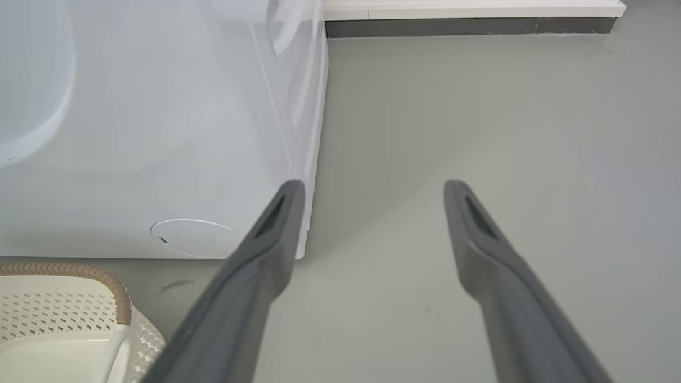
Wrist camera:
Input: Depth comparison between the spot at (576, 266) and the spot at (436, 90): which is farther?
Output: the spot at (436, 90)
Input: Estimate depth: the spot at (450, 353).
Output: ~428 mm
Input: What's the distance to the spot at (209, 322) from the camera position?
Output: ~70 mm
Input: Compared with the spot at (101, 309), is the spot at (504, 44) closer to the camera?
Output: no
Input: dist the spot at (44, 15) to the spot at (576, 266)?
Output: ~606 mm
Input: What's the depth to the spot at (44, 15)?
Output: ~226 mm
